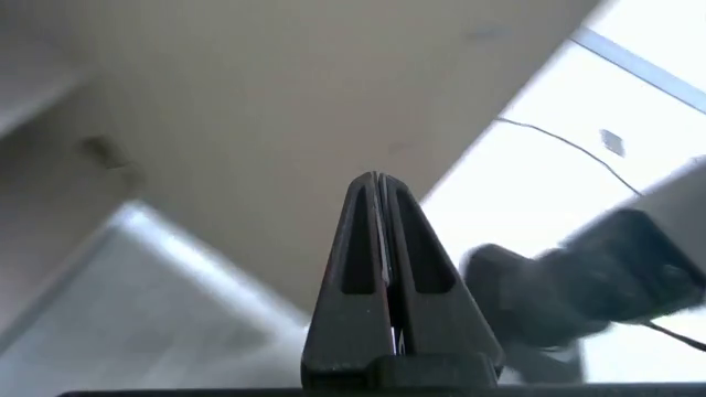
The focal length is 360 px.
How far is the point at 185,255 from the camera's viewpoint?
28.64 inches

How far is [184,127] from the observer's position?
44.0 cm

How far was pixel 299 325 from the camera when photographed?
2.499 ft

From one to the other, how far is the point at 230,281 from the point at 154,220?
0.20 m

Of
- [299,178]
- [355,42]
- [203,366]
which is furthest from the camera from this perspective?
[203,366]

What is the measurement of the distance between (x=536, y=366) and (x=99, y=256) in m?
0.72

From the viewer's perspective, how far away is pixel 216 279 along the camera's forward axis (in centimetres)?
72.7

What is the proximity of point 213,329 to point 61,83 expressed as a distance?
0.48m

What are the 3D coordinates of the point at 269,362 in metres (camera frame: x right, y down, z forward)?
(-0.161, 0.314, 0.701)

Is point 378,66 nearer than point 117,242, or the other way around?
point 378,66

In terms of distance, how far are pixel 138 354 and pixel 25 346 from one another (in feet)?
0.52

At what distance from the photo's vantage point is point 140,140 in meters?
0.48

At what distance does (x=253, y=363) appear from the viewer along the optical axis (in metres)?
0.69

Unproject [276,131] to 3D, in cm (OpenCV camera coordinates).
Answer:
(-8.6, -7.9, 40.8)

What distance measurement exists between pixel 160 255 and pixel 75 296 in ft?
0.48

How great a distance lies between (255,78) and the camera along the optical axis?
0.36 meters

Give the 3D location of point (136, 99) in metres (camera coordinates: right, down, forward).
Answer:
(-0.254, -0.120, 0.422)

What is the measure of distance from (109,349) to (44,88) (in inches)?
17.47

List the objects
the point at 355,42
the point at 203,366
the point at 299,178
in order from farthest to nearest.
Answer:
the point at 203,366, the point at 299,178, the point at 355,42

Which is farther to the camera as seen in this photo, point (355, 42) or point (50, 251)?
point (50, 251)

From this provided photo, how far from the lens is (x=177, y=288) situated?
0.69 meters

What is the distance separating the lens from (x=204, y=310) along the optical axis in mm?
694
